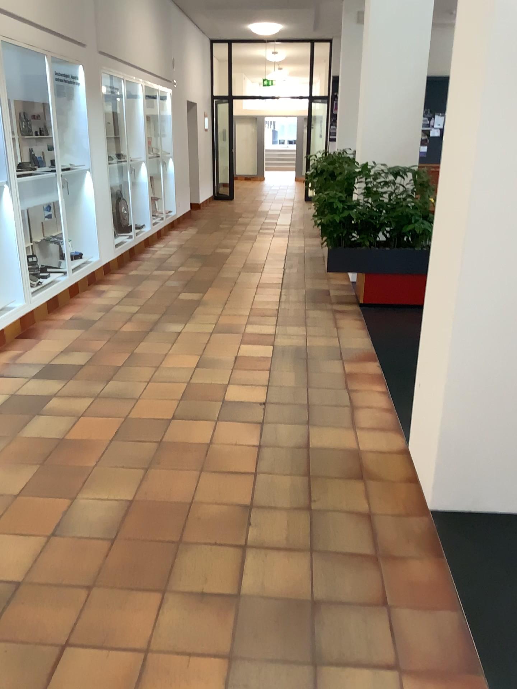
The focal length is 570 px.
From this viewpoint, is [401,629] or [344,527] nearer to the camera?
[401,629]

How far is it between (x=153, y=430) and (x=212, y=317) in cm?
203

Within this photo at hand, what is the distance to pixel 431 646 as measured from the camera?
5.84ft

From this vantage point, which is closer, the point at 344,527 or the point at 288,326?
the point at 344,527

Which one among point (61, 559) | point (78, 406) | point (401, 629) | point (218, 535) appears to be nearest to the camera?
point (401, 629)

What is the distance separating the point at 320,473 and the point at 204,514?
0.61 metres

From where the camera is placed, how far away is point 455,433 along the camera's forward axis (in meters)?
2.26

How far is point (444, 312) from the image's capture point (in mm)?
2297

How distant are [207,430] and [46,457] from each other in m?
0.82

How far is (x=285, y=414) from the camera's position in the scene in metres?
3.28

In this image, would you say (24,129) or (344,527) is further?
(24,129)

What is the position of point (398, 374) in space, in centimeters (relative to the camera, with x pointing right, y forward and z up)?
(97, 393, -26)

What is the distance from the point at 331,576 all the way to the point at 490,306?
3.68 ft

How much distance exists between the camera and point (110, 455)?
282 centimetres

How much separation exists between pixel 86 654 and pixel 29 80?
4166 millimetres

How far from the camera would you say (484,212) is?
1.96m

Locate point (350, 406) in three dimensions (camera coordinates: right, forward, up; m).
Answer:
(0.55, 3.41, -0.41)

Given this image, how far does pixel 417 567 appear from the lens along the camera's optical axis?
2119mm

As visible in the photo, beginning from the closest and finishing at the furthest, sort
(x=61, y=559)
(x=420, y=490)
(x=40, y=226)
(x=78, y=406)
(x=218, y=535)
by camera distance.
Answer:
1. (x=61, y=559)
2. (x=218, y=535)
3. (x=420, y=490)
4. (x=78, y=406)
5. (x=40, y=226)

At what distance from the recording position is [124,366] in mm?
3949

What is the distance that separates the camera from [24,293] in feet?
15.1

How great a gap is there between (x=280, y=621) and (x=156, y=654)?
0.40 m

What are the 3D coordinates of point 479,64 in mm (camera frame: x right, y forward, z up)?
(733, 1892, 900)
